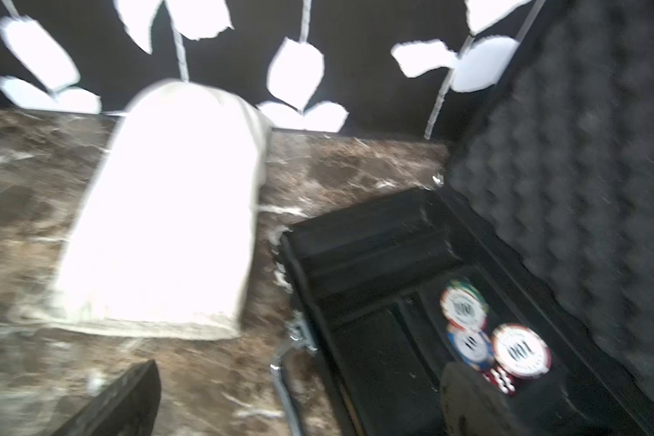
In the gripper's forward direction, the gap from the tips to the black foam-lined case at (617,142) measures 15.1 centimeters.
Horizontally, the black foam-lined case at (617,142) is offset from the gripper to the right.
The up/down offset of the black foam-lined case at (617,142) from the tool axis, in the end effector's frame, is 3.2 centimeters up.
